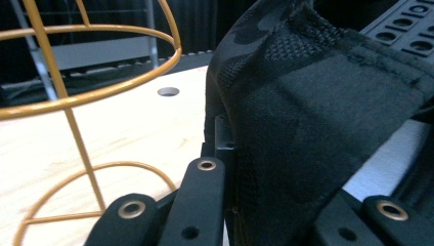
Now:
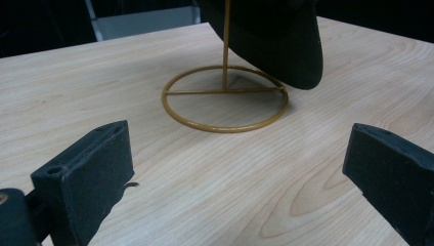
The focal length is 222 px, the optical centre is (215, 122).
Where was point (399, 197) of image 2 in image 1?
on the gripper
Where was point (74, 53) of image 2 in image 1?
out of view
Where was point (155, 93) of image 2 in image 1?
[13, 222]
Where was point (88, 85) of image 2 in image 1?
out of view
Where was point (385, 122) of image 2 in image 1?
out of view
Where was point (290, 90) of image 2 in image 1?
hidden
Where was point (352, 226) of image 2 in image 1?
out of view
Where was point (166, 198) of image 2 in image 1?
out of view
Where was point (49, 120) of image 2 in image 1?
out of view
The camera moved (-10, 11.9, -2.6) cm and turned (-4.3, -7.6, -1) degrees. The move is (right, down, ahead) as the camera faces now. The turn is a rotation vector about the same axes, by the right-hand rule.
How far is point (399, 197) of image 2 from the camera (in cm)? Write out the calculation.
Match in image 1: it moves with the camera, so can't triangulate
Depth by eye ≈ 6.9 cm
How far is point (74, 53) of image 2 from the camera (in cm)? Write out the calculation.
Match in image 1: out of view, so can't triangulate
Depth by eye ≈ 40.1 cm
